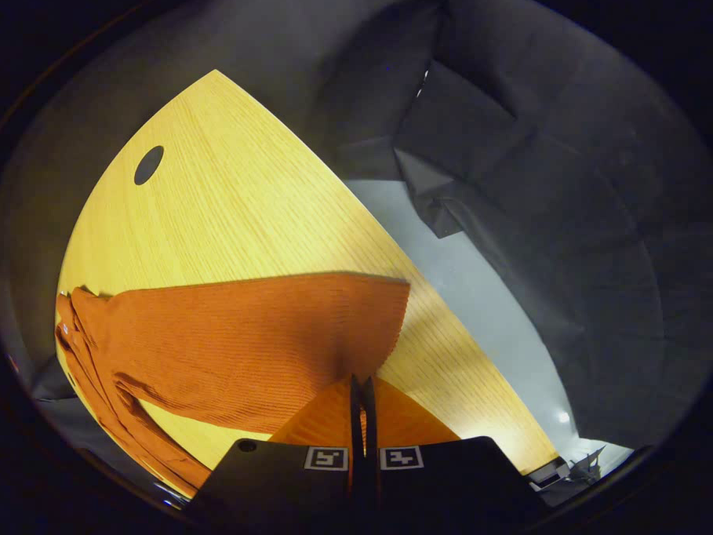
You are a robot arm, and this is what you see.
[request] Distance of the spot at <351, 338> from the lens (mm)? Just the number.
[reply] 153
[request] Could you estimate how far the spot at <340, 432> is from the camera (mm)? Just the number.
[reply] 81
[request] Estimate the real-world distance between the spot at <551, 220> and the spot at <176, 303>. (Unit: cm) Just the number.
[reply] 71.0
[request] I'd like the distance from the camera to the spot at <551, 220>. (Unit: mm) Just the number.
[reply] 468
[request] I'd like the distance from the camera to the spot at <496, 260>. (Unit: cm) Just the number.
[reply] 87.2
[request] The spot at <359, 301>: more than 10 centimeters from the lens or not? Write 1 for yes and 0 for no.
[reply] 1
